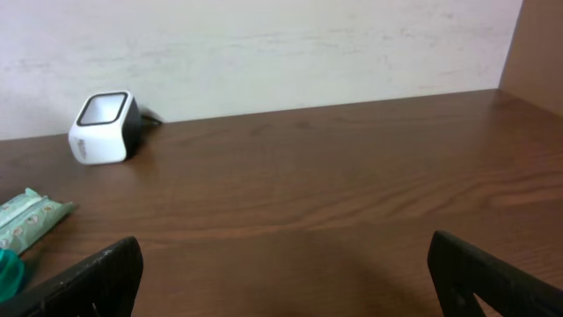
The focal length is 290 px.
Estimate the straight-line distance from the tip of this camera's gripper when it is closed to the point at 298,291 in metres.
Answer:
0.185

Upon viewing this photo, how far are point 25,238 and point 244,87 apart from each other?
0.411m

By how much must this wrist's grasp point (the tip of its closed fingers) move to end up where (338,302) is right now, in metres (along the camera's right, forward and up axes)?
(0.052, 0.151, -0.091)

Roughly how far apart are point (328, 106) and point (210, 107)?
0.249 metres

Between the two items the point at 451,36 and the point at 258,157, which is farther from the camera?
the point at 451,36

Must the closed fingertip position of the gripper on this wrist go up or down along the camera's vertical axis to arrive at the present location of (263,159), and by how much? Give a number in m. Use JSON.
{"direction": "up", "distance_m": 0.031}

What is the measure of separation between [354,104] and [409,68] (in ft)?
0.436

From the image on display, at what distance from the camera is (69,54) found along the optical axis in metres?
0.518

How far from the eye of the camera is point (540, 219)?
12.04 inches

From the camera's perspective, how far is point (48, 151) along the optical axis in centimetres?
53.7

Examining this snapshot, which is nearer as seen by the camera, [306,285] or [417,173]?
[306,285]

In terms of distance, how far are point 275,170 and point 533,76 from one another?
1.772ft

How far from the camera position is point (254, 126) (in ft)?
1.829

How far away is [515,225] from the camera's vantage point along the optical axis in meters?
0.301

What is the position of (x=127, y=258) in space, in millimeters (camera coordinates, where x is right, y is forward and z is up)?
(-46, 86, -31)

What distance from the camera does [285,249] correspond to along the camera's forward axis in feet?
0.980

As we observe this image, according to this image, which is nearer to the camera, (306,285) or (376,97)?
(306,285)

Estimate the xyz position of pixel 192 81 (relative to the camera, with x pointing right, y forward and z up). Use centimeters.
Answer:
(-17.1, 56.3, 15.0)

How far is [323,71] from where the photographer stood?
1.890 feet

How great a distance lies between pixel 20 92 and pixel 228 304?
23.53 inches

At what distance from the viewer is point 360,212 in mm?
336

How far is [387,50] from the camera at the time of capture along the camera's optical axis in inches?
22.28

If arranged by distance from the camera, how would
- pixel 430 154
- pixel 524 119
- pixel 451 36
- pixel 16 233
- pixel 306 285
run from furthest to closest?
pixel 451 36, pixel 524 119, pixel 430 154, pixel 16 233, pixel 306 285

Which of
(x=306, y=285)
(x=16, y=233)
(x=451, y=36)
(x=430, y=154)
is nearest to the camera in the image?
(x=306, y=285)

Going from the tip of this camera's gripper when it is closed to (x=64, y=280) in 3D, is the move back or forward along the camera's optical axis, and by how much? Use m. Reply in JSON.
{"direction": "back", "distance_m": 0.027}

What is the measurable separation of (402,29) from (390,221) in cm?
40.8

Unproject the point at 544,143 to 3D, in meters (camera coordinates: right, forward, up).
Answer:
(0.406, 0.432, 0.022)
